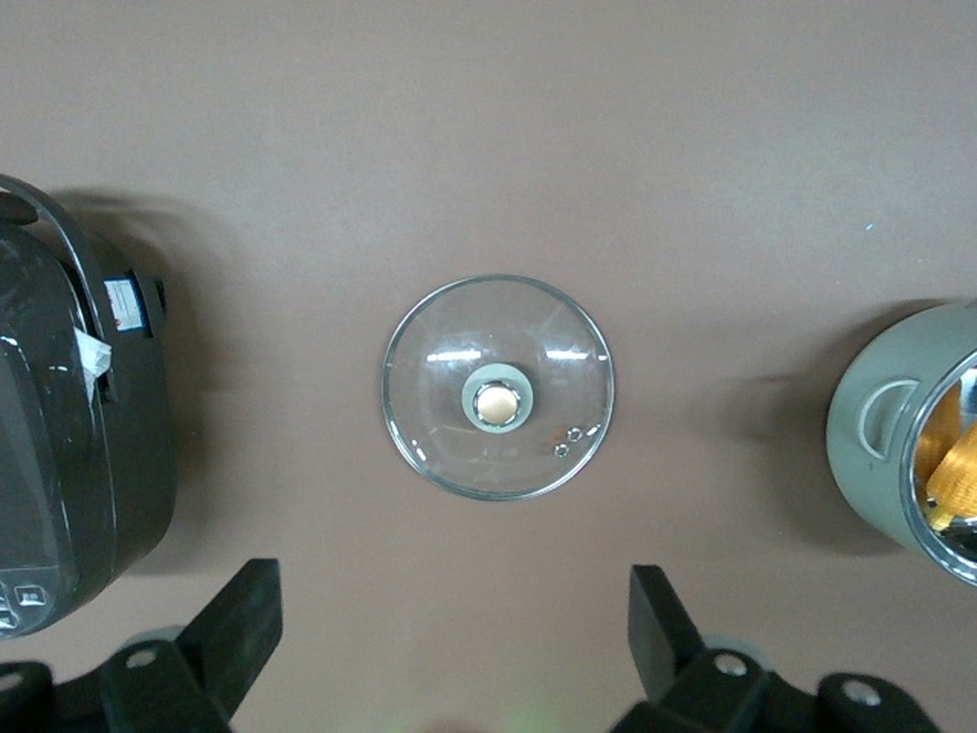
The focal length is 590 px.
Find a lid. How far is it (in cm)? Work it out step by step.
Location: (496, 367)
Edges: (383, 387), (612, 387)
Span in pixels = 612 - 383 = 229 px
True span ≈ 23.8 cm
Distance = focal length · true span / span in pixels = 590 · 23.8 / 229 = 61.3 cm
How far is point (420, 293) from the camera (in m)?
0.60
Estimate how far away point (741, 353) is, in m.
0.60
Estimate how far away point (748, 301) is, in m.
0.59
